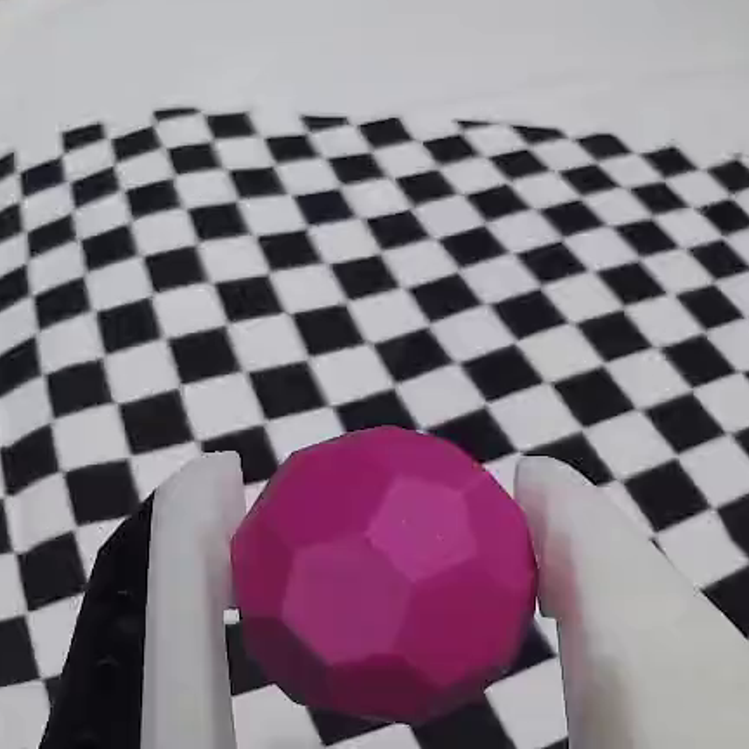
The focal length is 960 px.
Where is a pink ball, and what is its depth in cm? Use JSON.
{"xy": [385, 574], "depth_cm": 9.4}
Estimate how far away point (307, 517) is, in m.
0.100
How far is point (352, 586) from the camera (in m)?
0.095
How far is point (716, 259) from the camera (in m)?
0.328
